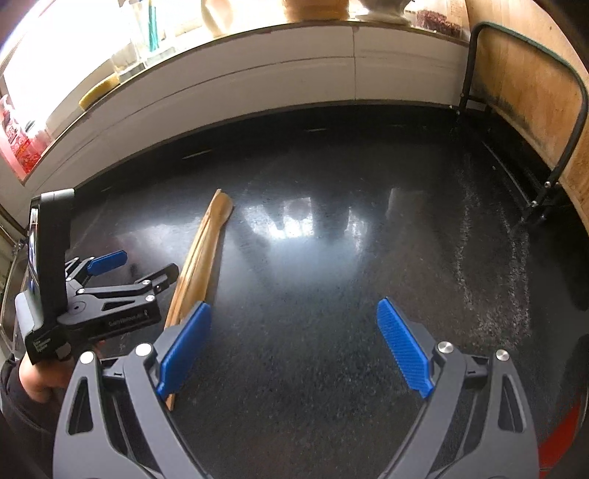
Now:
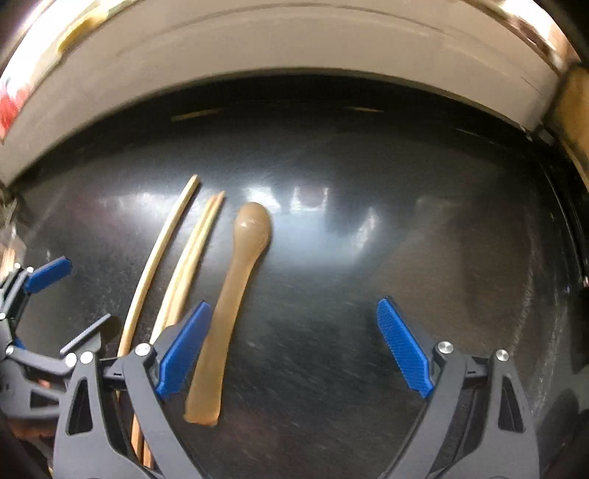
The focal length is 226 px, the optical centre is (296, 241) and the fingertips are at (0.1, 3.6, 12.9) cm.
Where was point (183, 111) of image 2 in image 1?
[192, 152]
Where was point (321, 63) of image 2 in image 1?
[292, 102]
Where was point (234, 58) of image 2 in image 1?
[225, 110]
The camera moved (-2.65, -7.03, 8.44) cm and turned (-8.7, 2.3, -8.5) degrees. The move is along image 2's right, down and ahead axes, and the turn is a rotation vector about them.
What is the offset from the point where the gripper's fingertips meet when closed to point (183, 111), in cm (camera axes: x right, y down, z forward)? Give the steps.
Same point in image 1: (192, 152)
Lens distortion: too large to triangulate
Depth ≈ 20.9 cm
Right of the camera ≈ -13.2 cm
Down from the camera ≈ -15.3 cm
Offset = (right, down, depth) − fingertips = (-13.2, -15.3, 20.9) − (0.1, 3.6, 12.9) = (-13.3, -18.9, 8.0) cm
Would closing now pinch that exact spot? no
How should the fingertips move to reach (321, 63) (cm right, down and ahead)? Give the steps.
Same point in image 1: (292, 102)
Lens distortion: too large to triangulate
Depth ≈ 17.6 cm
Right of the camera ≈ 2.5 cm
Down from the camera ≈ -18.1 cm
Offset = (right, down, depth) − fingertips = (2.5, -18.1, 17.6) − (0.1, 3.6, 12.9) = (2.4, -21.7, 4.7) cm
Would closing now pinch that exact spot? no
